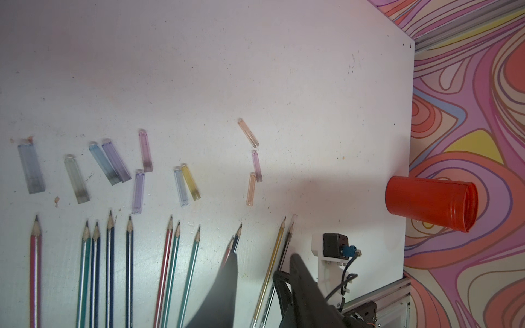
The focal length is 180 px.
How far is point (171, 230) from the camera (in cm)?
24.9
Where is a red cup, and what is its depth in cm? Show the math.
Location: (436, 202)
Opposite edges: (429, 222), (433, 179)
Span in pixels = sqrt((433 - 429)^2 + (222 - 179)^2) = 43 px
Physical span: about 9.6 cm
Distance = focal length * physical span / span in pixels = 180 * 9.6 / 43 = 40.2 cm
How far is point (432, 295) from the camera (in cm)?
53.7
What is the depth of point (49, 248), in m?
0.194
